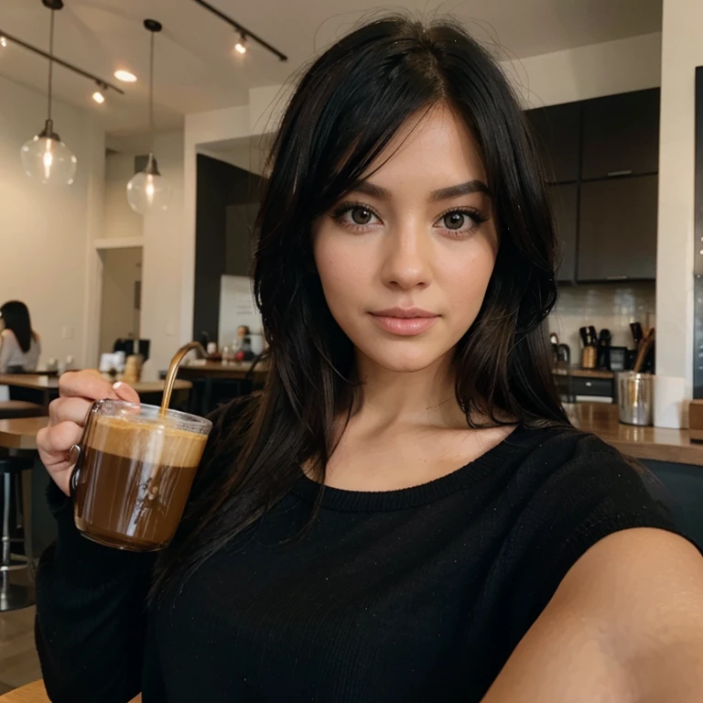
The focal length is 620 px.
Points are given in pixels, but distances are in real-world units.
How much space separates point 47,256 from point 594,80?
491 centimetres

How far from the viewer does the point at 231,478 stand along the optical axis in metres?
0.86

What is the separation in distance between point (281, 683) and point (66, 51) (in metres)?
5.14

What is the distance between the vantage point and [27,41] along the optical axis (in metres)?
4.51

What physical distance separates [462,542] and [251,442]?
0.38 m

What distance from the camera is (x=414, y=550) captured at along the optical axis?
2.12 feet

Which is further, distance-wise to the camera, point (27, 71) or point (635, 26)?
point (27, 71)

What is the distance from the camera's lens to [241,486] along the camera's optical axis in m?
0.83

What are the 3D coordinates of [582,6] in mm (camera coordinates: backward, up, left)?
(-3584, 1995, -1338)

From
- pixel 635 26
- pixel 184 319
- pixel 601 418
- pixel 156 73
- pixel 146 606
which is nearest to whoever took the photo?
pixel 146 606

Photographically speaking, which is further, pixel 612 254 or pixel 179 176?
pixel 179 176

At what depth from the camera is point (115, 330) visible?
24.0ft

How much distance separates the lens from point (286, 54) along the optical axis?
14.4 ft

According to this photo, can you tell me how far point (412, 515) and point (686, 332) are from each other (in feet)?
8.22

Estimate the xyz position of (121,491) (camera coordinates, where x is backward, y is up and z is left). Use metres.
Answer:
(-0.71, -0.16, 0.27)

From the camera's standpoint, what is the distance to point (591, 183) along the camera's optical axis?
3.93 metres

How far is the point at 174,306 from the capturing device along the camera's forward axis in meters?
6.02

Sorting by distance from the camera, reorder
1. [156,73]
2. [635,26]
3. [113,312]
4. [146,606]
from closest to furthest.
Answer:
[146,606], [635,26], [156,73], [113,312]

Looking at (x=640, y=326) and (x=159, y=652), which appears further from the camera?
(x=640, y=326)

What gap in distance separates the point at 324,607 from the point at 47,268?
20.0ft

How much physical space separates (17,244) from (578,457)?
19.6 ft

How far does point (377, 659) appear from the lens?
1.91 feet

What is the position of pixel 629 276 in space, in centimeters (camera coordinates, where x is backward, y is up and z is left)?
(-385, 46, -173)
